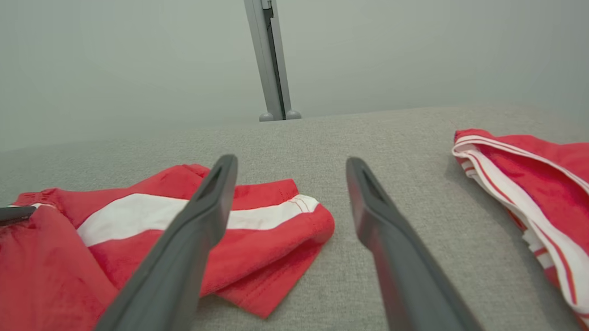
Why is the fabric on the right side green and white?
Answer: It isn't green; the fabric on the right is red and white.
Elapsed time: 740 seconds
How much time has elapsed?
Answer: 740 seconds have elapsed.
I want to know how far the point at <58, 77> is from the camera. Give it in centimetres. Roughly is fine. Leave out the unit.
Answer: 72
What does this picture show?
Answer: A gripper's two grey fingers reach over a grey surface where red and white fabric lies on the left and right.
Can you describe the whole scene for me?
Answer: Two grey gripper fingers point into view above a grey, textured surface. Red cloth with white bands lies on both sides, and a dark, thin object touches the fabric at the far left. Behind it all are a pale, plain background and a slanted metal post.
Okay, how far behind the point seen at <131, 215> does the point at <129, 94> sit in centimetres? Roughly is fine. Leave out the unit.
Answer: 52
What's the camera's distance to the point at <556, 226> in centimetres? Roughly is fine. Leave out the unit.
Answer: 19
